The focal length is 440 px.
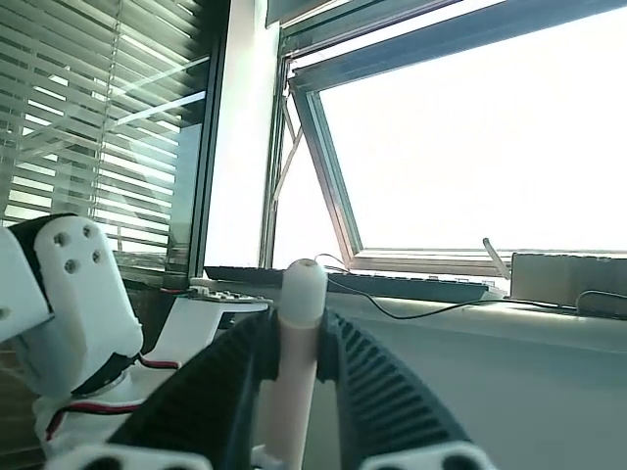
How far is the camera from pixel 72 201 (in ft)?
2.282

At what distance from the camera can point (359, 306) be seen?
54.1cm

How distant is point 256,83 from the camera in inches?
36.82

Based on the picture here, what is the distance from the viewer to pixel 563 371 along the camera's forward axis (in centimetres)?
42.4

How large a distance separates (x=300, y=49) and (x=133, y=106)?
0.399m

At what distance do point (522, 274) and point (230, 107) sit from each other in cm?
65.1

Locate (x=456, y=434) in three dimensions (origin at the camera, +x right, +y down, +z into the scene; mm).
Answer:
(24, 37, 83)

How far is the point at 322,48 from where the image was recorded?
0.958 metres

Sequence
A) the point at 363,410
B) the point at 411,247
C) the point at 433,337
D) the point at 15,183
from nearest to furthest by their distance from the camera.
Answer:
the point at 363,410 < the point at 433,337 < the point at 15,183 < the point at 411,247

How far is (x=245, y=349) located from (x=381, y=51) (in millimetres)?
873

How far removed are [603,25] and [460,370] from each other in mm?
577

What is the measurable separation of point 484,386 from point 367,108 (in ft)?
2.120

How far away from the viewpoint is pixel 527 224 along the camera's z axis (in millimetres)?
801

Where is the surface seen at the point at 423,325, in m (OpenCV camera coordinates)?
(0.111, 0.101, 0.497)

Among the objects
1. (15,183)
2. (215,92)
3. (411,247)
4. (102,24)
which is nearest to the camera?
(15,183)

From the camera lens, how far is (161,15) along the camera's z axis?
801 millimetres

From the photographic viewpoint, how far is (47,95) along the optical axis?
2.193ft

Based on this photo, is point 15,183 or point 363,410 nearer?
point 363,410

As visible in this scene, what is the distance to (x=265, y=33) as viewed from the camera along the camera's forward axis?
95.2 centimetres

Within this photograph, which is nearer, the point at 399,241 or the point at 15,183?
the point at 15,183

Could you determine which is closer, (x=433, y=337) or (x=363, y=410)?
(x=363, y=410)

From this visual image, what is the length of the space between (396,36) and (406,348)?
2.021 feet

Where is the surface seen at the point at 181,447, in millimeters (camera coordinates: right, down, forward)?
(-25, 37, 77)
